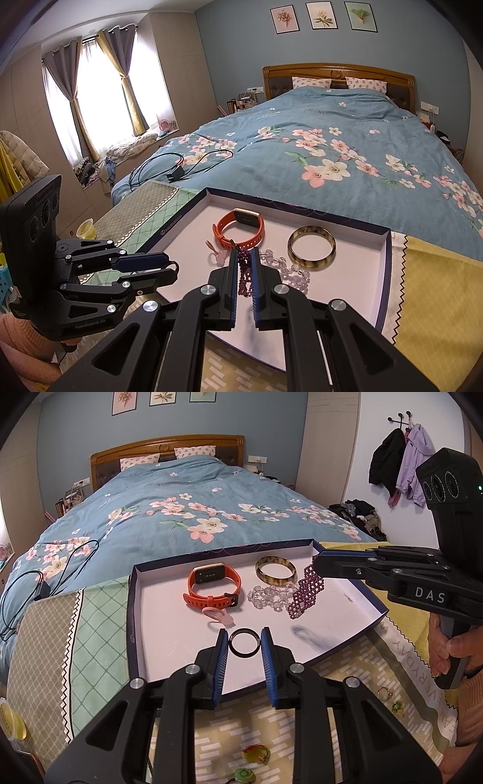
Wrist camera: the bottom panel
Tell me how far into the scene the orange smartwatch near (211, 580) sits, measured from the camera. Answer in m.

0.249 m

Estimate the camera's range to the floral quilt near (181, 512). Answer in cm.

55.9 cm

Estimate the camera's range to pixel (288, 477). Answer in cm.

225.4 cm

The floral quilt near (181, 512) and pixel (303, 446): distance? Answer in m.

2.368 m

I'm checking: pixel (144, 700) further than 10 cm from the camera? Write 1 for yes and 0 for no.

0

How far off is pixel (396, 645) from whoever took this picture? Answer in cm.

18.5 cm

